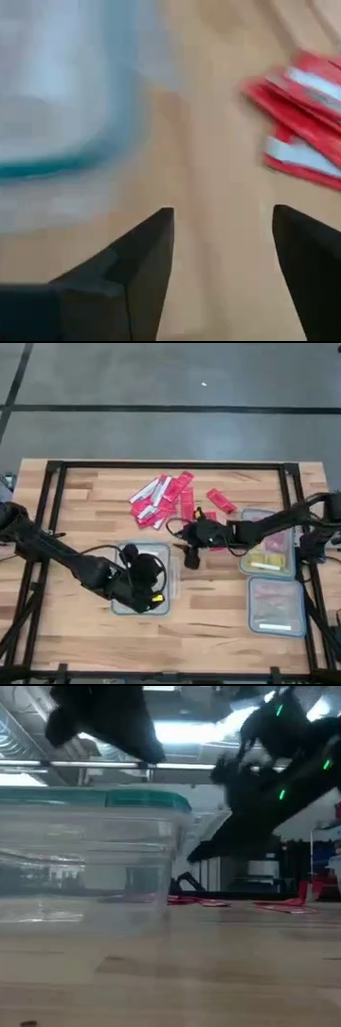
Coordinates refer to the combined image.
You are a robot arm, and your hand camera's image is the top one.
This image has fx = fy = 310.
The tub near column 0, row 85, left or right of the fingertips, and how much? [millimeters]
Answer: Left by 153 millimeters
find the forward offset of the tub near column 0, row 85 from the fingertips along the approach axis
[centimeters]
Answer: 13.3 centimeters
